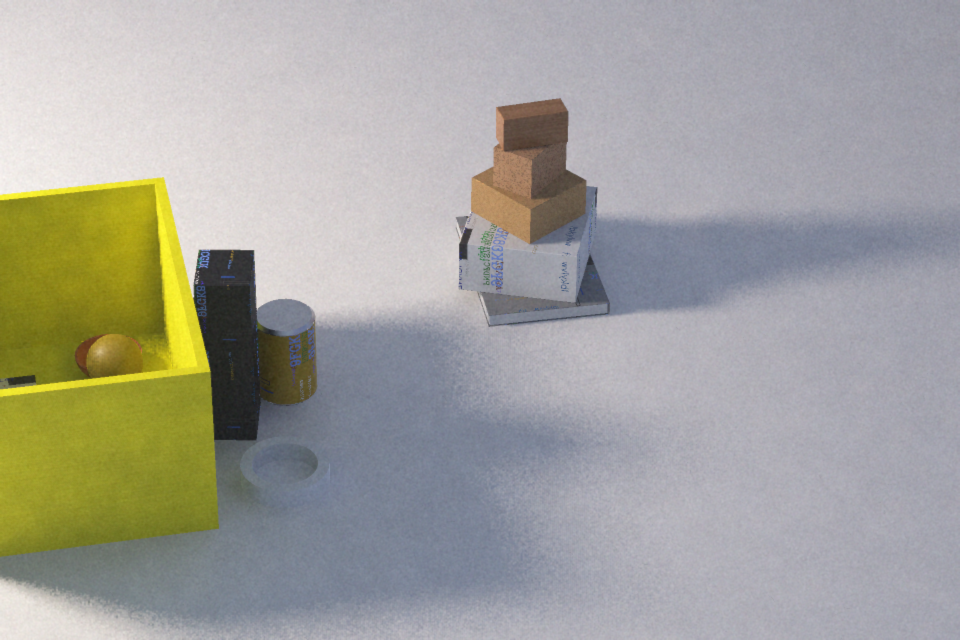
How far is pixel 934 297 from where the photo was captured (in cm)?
365.8

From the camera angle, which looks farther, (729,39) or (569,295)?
(729,39)

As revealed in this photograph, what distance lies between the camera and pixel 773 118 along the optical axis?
13.149 ft

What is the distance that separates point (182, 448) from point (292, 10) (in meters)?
1.21

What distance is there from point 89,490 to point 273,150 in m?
0.85

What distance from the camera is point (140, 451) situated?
3185mm

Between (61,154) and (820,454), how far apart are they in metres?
1.16

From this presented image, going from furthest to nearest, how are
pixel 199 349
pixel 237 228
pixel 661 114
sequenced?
pixel 661 114 > pixel 237 228 > pixel 199 349

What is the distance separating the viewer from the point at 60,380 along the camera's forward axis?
137.47 inches

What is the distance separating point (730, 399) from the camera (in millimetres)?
3478

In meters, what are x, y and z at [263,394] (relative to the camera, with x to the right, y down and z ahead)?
(-0.258, 0.089, 3.457)

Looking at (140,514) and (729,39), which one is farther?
(729,39)

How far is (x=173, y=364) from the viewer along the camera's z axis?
349.4 centimetres

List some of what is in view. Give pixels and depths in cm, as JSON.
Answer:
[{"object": "ball", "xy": [114, 357], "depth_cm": 339.7}, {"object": "block", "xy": [532, 124], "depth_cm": 355.0}]

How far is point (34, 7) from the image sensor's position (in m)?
4.24

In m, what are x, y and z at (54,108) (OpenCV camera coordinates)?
(-0.589, -0.293, 4.011)

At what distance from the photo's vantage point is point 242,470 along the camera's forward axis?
3.32 metres

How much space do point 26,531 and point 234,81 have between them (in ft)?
3.43
